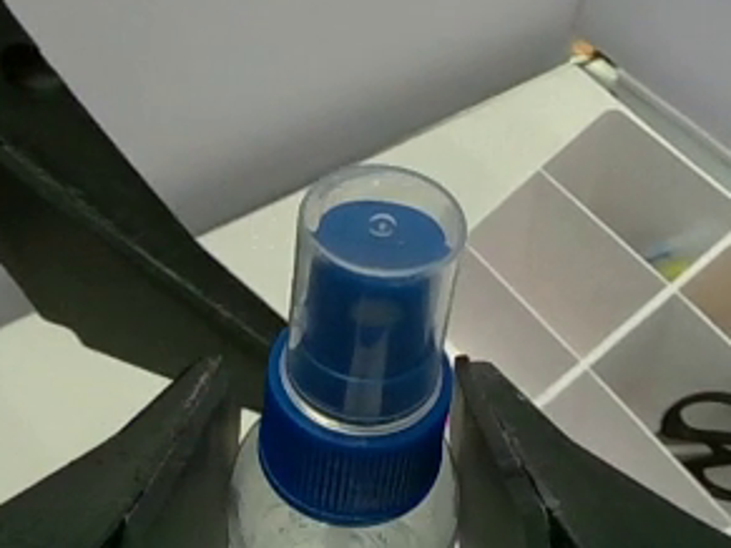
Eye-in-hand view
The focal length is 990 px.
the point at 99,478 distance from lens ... 10 centimeters
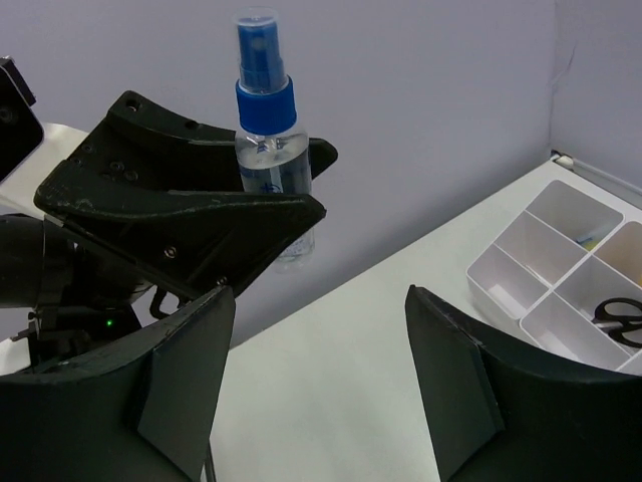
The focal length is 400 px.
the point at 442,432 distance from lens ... 10 centimeters
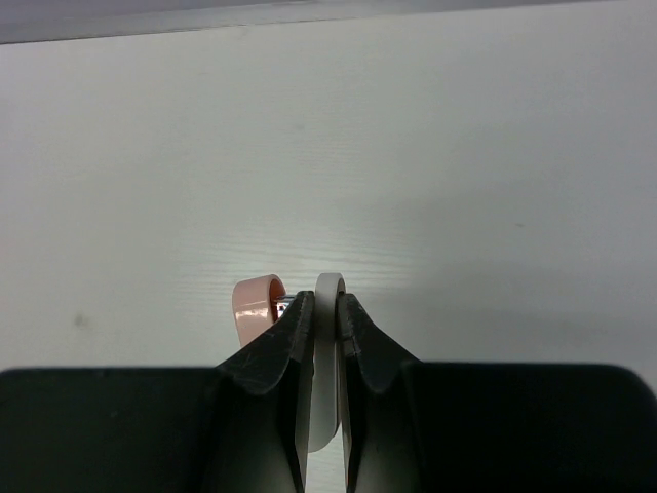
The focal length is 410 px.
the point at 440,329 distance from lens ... 28 centimeters
